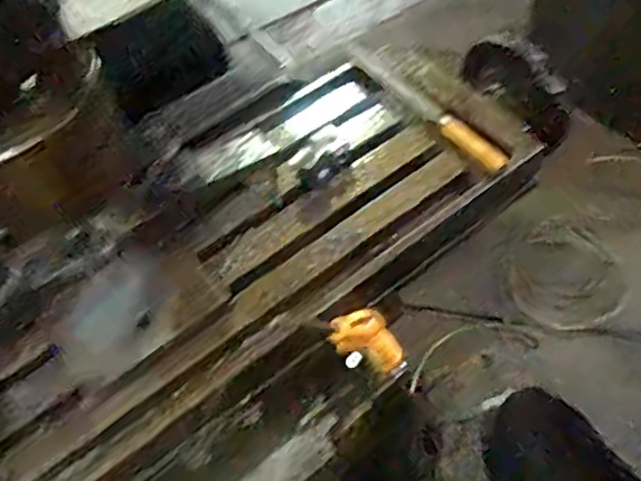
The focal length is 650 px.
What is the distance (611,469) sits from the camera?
642mm

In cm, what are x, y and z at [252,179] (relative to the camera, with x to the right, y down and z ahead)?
(-6.2, -5.6, 59.9)

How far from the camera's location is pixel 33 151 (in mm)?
535

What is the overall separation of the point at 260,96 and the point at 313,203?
15.2 cm

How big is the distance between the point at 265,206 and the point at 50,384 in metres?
0.228

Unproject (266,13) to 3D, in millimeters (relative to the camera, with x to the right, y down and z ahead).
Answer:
(-164, -695, 2009)

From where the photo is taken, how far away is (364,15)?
2.101 meters

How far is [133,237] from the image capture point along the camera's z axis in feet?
1.835

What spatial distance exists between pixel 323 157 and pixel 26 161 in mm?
255

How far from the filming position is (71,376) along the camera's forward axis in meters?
0.531

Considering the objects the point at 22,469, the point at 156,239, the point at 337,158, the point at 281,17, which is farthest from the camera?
the point at 281,17

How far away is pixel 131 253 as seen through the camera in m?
0.558

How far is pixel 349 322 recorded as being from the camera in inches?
21.57

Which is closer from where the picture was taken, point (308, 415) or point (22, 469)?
point (22, 469)

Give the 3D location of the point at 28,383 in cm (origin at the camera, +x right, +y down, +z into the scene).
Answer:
(-22.5, 11.0, 51.7)

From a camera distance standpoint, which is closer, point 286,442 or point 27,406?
point 27,406

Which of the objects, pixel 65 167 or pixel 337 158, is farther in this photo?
pixel 337 158

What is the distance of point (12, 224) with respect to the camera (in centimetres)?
53.0

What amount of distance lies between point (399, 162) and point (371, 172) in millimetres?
31

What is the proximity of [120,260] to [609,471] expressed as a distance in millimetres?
514

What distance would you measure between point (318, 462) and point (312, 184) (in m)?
0.271

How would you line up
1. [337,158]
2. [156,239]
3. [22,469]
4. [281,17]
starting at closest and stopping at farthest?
1. [22,469]
2. [156,239]
3. [337,158]
4. [281,17]

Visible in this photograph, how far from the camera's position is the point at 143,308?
55.5cm
